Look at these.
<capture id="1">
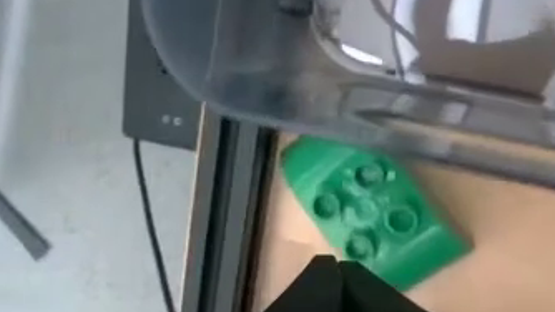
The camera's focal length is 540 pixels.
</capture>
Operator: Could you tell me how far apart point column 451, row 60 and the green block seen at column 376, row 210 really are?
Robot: about 5.1 cm
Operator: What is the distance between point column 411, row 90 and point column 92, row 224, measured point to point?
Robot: about 122.5 cm
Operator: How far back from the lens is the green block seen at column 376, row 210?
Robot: about 15.4 cm
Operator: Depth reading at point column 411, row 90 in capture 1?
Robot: about 16.1 cm
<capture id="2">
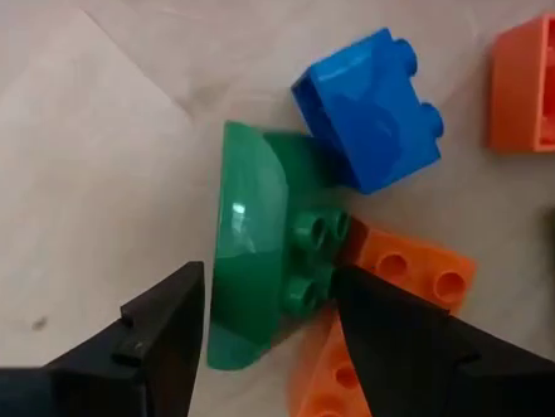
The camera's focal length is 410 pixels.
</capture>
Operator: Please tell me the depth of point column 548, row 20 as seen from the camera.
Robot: about 10.3 cm
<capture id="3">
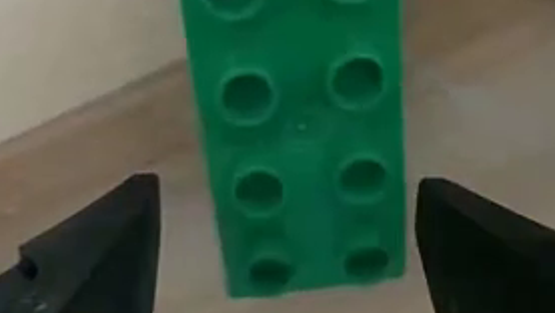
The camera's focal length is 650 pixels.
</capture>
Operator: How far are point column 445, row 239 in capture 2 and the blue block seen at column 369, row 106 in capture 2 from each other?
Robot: about 5.9 cm
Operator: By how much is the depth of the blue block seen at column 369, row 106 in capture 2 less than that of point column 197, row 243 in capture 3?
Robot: 4.3 cm
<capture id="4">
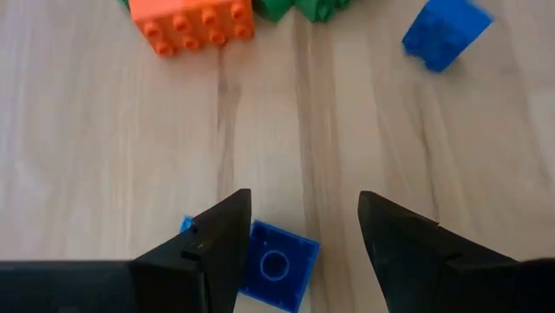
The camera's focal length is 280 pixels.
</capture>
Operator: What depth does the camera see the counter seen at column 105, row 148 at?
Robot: about 16.1 cm
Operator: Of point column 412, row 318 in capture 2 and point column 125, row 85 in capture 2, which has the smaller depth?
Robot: point column 412, row 318 in capture 2
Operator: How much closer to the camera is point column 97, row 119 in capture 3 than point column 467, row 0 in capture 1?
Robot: 3.9 cm
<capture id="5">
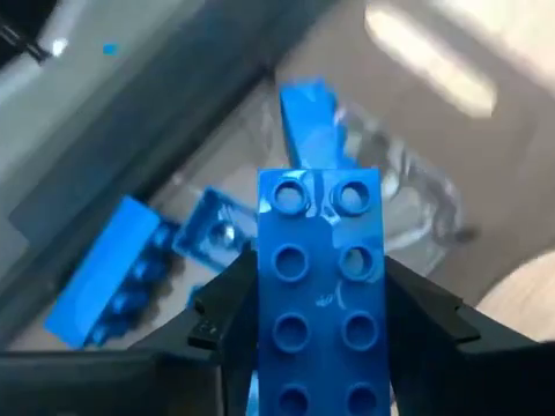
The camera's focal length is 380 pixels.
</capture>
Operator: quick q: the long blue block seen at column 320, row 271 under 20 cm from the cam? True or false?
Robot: true
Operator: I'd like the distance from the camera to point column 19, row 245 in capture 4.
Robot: about 14.8 cm
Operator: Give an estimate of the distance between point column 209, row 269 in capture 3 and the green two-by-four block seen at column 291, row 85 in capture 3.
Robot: about 5.4 cm
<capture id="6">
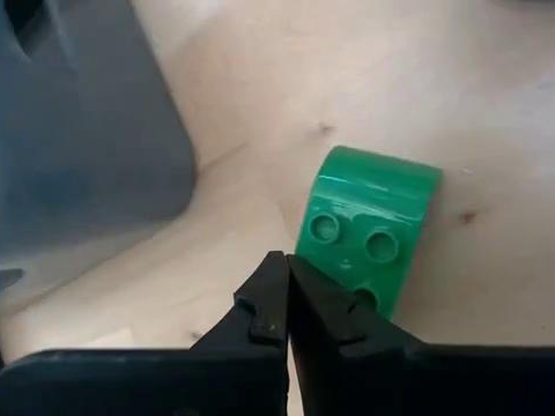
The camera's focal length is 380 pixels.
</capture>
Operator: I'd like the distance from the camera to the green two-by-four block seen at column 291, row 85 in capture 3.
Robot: about 9.9 cm
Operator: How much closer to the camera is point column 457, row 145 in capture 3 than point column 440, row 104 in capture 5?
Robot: 6.1 cm
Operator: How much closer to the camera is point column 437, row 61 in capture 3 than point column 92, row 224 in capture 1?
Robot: 115.6 cm
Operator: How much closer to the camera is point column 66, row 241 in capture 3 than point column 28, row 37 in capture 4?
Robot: 9.9 cm
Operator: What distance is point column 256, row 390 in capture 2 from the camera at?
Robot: about 13.4 cm
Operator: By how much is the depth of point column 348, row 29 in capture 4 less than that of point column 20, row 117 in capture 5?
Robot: 93.5 cm
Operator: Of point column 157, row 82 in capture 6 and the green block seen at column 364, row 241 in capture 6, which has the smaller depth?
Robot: the green block seen at column 364, row 241 in capture 6
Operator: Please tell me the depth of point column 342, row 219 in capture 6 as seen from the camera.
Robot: about 9.9 cm
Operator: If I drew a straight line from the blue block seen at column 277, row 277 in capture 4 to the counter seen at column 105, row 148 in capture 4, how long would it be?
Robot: about 12.2 cm
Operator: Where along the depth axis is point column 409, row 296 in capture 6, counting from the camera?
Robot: about 11.8 cm
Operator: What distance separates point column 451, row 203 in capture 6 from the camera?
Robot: about 11.2 cm
